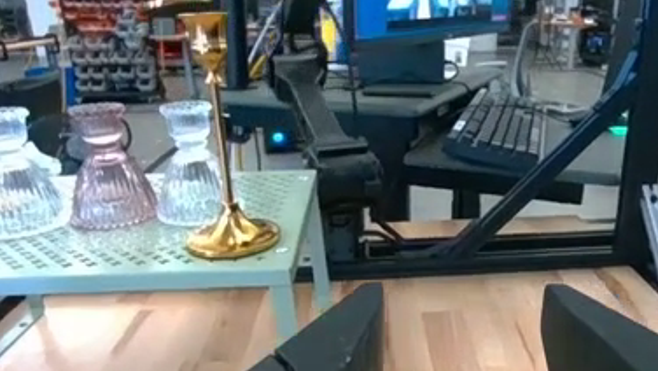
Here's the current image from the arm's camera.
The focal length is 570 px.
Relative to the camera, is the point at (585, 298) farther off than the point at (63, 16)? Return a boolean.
false
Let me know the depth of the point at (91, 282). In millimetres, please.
approx. 391 millimeters
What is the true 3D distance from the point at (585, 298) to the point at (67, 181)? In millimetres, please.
approx. 507 millimeters
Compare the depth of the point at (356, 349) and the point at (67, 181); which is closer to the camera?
the point at (356, 349)
